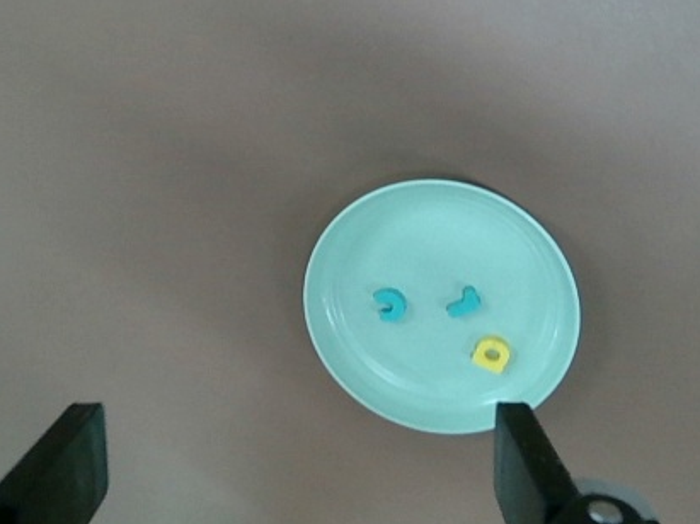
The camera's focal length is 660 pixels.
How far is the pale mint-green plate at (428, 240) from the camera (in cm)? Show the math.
True size ~ 19.7 cm
Edge pixels: (323, 363), (558, 246)
Size in pixels = sqrt((558 - 323)**2 + (363 - 246)**2) = 263 px
Distance from the camera = focal length * true size / size in pixels = 660 * 19.7 / 263 = 49.4 cm
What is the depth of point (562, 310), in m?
0.460
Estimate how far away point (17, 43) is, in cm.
53.2
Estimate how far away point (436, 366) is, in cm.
50.3
